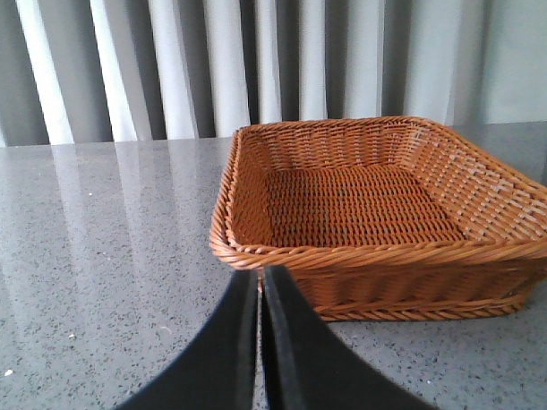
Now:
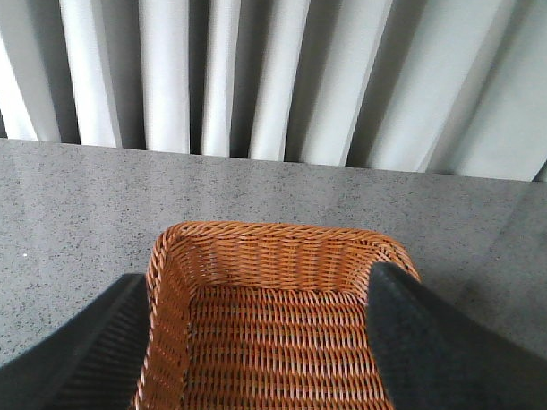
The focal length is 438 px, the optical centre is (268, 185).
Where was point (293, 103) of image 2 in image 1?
[327, 79]
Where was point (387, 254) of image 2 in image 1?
[417, 125]
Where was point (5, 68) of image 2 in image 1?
[115, 75]
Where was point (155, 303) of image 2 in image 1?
[238, 148]
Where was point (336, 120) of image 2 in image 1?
[364, 84]
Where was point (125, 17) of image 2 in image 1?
[196, 30]
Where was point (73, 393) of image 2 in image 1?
on the gripper
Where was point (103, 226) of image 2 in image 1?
[191, 163]
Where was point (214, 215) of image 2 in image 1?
hidden
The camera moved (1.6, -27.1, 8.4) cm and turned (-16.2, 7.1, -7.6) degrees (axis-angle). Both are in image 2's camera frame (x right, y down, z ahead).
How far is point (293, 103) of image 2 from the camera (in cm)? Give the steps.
Match in image 1: (327, 79)
Lens distortion: small
Without the rotation = (327, 79) rotated by (16.2, -7.1, 7.6) degrees = (299, -57)
Parallax in y = -57 - 103 = -160 px
Pixels from centre = -57 - 185 = -242 px
Depth = (focal length · move down - pixels from centre · move ahead) / parallax = (438 · (-27.1) - (-242) · 8.4) / (-160) = (-11869.8 - (-2032.8)) / (-160) = -9837 / (-160) = 61.5 cm
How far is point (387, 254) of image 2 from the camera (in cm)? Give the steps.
Match in image 1: (417, 125)
Lens distortion: small
Without the rotation = (417, 125) rotated by (16.2, -7.1, 7.6) degrees = (382, 13)
Parallax in y = 13 - 254 = -241 px
Pixels from centre = 13 - 185 = -172 px
Depth = (focal length · move down - pixels from centre · move ahead) / parallax = (438 · (-27.1) - (-172) · 8.4) / (-241) = (-11869.8 - (-1444.8)) / (-241) = -10425 / (-241) = 43.3 cm
